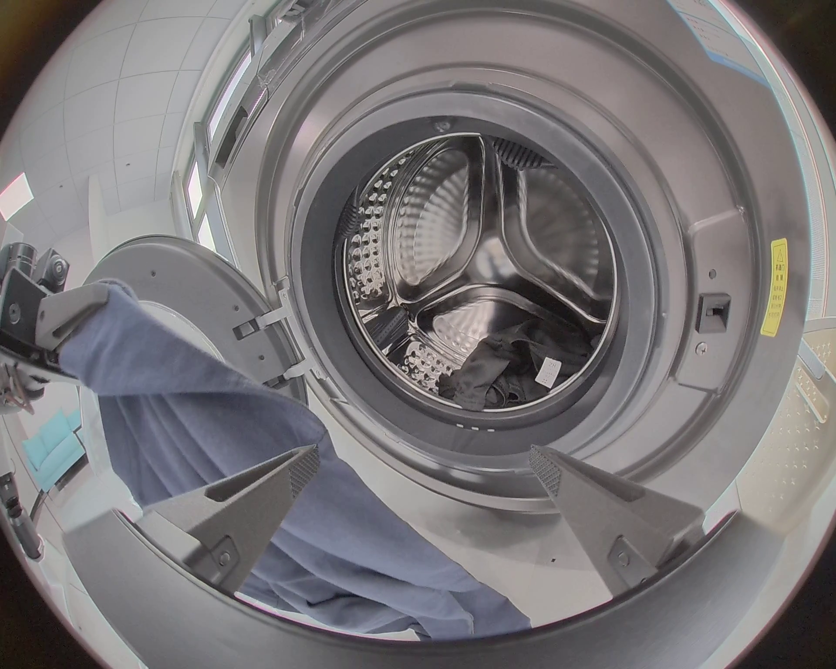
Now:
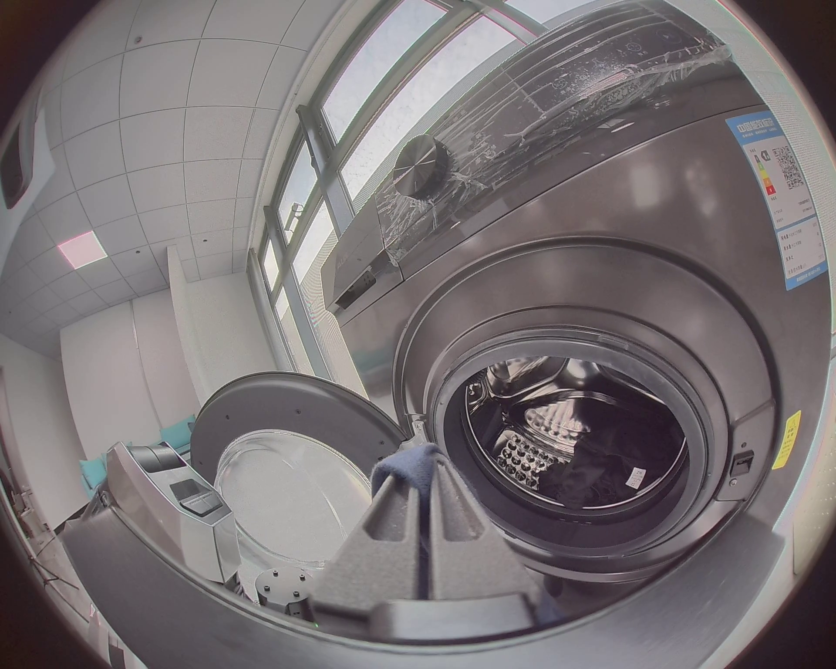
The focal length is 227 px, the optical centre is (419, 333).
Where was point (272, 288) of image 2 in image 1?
[194, 215]
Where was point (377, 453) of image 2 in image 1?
[229, 321]
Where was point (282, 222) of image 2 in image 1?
[210, 138]
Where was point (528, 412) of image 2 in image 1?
[436, 320]
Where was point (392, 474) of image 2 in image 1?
on the gripper
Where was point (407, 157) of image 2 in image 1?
out of view
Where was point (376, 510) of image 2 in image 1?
on the gripper
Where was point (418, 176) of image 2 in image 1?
out of view
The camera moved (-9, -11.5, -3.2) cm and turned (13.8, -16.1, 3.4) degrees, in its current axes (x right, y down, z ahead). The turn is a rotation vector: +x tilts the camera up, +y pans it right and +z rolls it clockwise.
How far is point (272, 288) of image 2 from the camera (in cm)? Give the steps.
Match in image 1: (194, 215)
Lens distortion: too large to triangulate
Depth by eye ≈ 317.2 cm
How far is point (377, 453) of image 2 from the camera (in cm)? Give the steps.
Match in image 1: (229, 321)
Lens distortion: too large to triangulate
Depth by eye ≈ 29.9 cm
